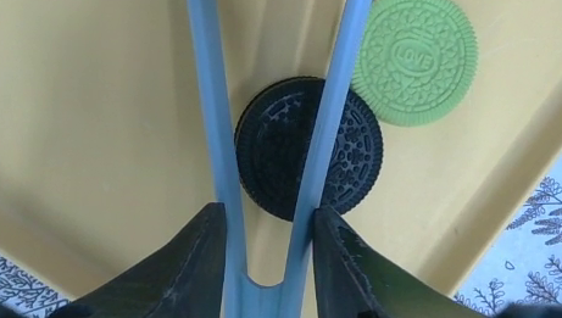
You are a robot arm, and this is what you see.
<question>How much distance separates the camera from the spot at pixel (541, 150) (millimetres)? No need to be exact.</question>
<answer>186 millimeters</answer>
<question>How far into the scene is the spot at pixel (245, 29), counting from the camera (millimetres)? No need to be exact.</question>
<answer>166 millimeters</answer>
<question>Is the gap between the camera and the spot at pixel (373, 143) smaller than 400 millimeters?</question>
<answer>Yes</answer>
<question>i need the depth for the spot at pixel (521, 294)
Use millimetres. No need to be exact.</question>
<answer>197 millimeters</answer>
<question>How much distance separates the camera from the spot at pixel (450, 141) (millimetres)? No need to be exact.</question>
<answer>181 millimeters</answer>
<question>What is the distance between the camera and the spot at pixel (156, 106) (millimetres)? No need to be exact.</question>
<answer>165 millimeters</answer>
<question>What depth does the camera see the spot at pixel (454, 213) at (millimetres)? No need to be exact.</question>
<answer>185 millimeters</answer>
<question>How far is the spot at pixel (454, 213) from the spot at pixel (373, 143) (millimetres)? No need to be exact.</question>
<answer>49 millimeters</answer>
